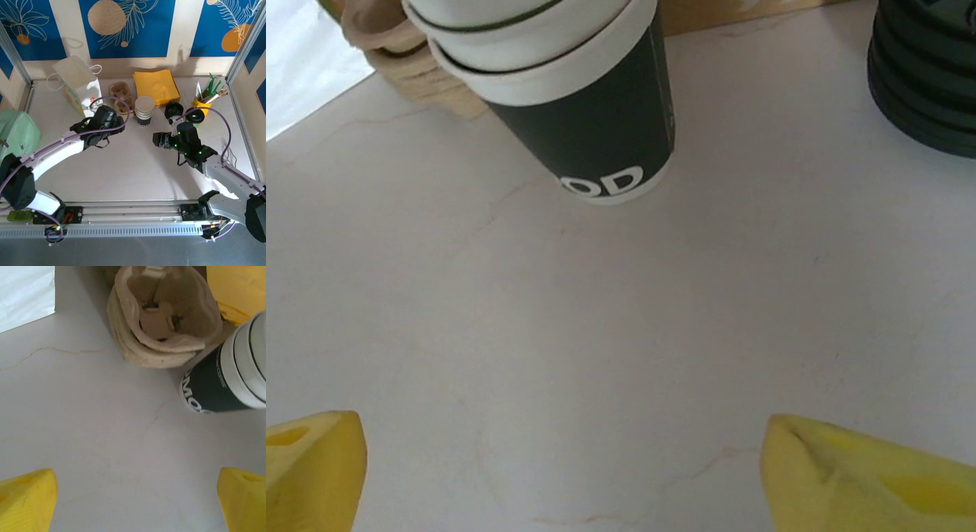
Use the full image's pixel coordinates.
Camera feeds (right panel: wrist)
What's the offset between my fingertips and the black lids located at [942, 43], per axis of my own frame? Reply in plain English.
Go 4.9 inches right, 2.1 inches up and 4.6 inches forward.
